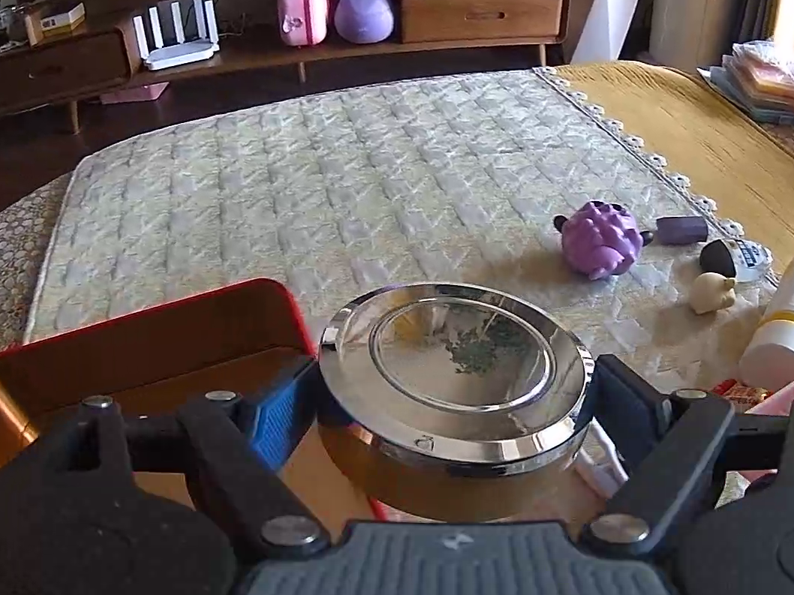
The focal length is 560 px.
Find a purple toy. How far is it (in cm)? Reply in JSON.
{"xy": [601, 241], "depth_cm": 33.7}
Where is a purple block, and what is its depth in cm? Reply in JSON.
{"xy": [684, 230], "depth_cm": 38.4}
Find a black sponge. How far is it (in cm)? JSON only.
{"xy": [717, 256], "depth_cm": 36.2}
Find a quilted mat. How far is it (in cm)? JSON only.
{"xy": [350, 181], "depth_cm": 44.5}
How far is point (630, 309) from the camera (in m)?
0.34
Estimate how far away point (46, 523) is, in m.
0.05
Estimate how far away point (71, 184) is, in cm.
43.3
